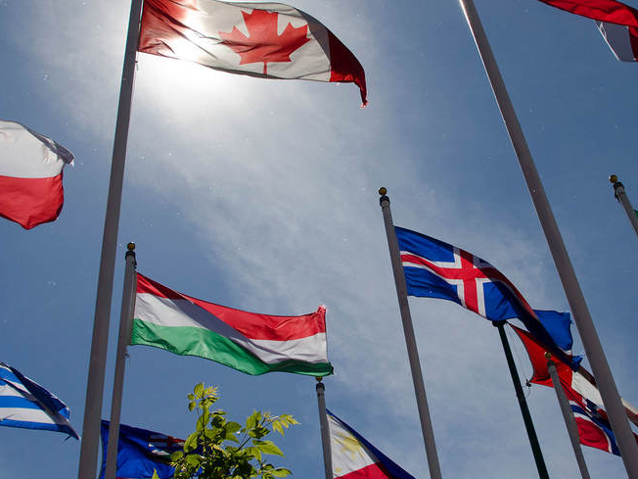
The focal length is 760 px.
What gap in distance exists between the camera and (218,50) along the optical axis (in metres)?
11.7

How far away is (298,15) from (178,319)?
18.5 ft

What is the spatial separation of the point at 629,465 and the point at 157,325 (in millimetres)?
8688

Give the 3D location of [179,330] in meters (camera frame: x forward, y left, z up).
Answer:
(13.51, 2.38, -1.56)

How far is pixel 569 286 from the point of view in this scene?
300 inches

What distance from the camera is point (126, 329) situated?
12.2 meters

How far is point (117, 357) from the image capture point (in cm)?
1172

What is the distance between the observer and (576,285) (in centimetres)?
761

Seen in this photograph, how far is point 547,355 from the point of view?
1728 centimetres

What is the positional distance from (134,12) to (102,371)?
5.44 m

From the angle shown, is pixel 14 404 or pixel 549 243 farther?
pixel 14 404

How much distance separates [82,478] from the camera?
772 cm

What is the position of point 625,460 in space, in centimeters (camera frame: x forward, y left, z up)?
(664, -275, -198)

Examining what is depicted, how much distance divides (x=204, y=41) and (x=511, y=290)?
792 cm

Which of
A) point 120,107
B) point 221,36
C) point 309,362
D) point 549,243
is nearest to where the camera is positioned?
point 549,243

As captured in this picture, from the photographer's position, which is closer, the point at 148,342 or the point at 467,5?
the point at 467,5

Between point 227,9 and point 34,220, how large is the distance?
4327mm

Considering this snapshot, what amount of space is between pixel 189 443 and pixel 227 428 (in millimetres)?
217

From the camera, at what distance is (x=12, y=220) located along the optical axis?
10.8m

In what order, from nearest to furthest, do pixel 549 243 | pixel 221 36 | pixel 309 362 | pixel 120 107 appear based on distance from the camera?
pixel 549 243 → pixel 120 107 → pixel 221 36 → pixel 309 362

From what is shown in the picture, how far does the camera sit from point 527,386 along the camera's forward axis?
53.0 ft

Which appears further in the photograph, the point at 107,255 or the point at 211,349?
the point at 211,349

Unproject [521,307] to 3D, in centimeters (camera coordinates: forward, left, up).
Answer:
(1537, -417, -139)
